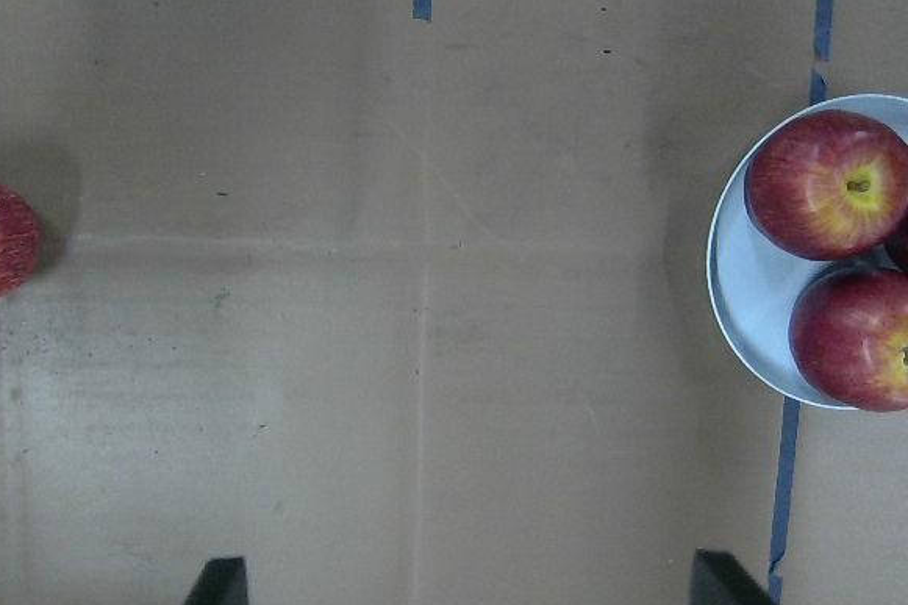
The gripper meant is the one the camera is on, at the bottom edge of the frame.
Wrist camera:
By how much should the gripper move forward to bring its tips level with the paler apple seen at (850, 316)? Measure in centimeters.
22.9 centimeters
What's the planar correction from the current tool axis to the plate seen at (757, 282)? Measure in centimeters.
right 19.4 centimeters; up 4.9 centimeters
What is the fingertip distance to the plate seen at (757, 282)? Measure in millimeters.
342 millimeters
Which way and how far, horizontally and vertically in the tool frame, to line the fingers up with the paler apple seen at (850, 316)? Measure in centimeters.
right 22.2 centimeters; up 3.3 centimeters
